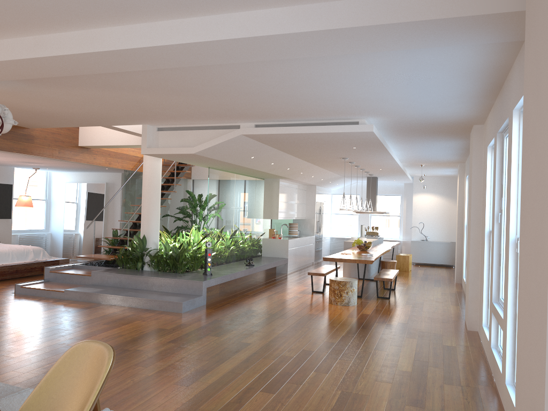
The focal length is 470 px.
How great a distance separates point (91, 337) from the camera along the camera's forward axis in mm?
5320

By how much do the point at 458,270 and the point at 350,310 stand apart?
4.52 metres

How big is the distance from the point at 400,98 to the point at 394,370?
273 cm

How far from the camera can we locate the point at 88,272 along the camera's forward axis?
828cm

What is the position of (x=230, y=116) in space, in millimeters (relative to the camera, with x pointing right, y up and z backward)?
(-568, 1169, -6262)

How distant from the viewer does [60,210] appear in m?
13.0

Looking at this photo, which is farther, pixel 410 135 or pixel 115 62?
pixel 410 135

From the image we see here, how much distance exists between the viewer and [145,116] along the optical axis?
6.42 m

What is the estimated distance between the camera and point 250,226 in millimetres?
10835

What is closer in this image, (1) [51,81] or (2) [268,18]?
(2) [268,18]

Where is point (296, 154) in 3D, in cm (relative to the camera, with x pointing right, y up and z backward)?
(40, 93, -860)

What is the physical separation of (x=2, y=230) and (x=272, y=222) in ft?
21.7

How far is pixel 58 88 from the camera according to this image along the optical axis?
5.04 metres

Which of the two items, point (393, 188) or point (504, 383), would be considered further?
point (393, 188)

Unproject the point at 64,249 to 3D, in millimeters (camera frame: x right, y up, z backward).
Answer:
(-5640, -1189, -12776)

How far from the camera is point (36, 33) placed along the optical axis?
3690 millimetres

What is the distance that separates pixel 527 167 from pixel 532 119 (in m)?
0.24

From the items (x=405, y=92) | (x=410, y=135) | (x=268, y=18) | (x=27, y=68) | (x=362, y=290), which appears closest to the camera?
(x=268, y=18)

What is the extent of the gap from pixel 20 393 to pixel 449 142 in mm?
6796

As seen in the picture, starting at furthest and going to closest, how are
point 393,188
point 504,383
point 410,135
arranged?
point 393,188 → point 410,135 → point 504,383

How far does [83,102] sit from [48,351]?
285 cm

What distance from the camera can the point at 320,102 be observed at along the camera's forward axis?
5270 millimetres

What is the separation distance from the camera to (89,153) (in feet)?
29.9
